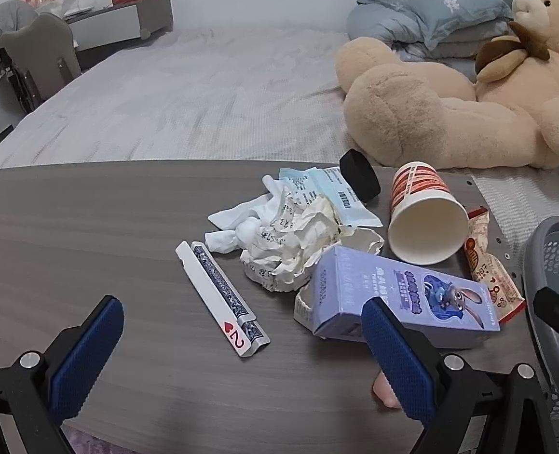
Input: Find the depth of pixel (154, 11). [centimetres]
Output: 114.9 centimetres
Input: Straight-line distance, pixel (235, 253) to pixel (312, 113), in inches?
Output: 19.6 inches
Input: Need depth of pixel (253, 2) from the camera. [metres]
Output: 1.310 metres
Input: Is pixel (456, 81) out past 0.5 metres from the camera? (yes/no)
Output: yes
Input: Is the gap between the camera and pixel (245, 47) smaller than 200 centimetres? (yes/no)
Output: yes
